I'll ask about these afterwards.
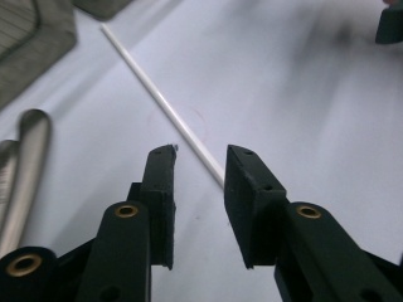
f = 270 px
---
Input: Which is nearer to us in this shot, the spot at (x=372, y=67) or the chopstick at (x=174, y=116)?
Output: chopstick at (x=174, y=116)
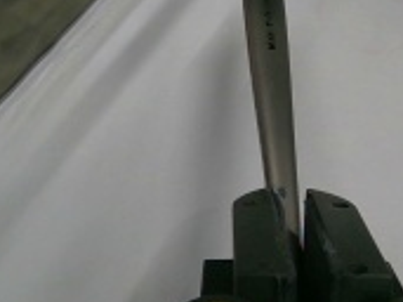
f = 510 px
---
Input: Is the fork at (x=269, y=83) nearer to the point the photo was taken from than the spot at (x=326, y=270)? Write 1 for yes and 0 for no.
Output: 0
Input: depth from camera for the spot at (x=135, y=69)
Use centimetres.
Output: 18.5
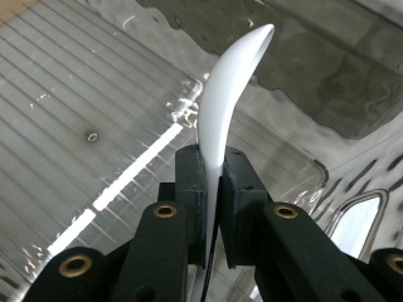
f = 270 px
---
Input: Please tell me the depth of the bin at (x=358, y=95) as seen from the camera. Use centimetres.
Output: 12.7
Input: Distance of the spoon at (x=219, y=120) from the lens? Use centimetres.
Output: 9.7
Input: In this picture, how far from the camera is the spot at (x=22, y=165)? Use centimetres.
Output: 14.7
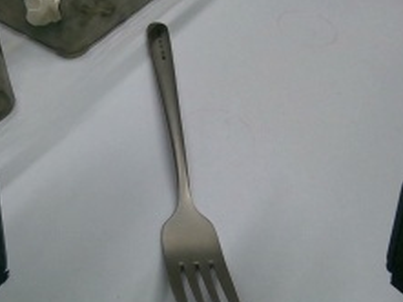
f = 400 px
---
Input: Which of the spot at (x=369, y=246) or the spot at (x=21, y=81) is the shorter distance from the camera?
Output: spot at (x=369, y=246)
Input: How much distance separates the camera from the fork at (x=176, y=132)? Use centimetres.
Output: 19.2
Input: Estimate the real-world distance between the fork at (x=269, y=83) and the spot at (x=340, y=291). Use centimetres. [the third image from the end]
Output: 6.2
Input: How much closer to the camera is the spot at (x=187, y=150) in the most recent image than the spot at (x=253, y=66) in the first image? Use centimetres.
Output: 3.5
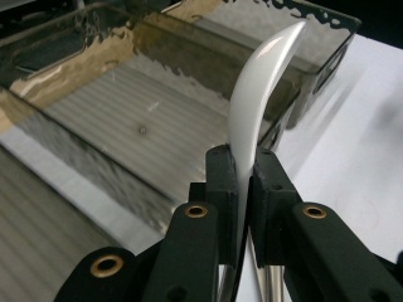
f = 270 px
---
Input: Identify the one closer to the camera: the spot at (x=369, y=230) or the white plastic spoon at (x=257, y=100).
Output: white plastic spoon at (x=257, y=100)
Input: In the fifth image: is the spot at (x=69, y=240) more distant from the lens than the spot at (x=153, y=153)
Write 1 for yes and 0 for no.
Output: 0
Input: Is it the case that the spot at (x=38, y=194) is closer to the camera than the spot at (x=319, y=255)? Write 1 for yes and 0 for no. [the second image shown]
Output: 0
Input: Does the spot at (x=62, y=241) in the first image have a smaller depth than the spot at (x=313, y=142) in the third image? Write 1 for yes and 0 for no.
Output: 1
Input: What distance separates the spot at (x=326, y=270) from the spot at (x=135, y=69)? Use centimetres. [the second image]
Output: 12.6
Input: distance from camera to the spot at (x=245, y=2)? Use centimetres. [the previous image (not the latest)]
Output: 28.1
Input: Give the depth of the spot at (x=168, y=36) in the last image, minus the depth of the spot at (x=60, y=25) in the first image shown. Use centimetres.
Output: 12.9
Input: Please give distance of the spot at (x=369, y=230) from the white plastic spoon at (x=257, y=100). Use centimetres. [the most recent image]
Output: 20.8
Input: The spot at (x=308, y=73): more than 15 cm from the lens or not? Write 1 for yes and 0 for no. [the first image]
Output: 1
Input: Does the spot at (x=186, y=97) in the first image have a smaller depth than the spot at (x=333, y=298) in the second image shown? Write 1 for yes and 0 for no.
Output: 0
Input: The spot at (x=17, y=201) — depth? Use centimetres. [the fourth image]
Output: 15.9
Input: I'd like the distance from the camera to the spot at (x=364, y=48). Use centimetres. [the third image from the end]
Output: 11.5
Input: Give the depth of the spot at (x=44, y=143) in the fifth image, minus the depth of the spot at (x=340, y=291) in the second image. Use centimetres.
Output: 19.7
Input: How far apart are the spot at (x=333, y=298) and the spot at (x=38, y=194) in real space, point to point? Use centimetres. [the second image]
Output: 10.8
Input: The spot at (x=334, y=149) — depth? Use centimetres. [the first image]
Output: 20.4
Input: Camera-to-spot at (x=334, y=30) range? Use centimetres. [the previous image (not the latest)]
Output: 27.6
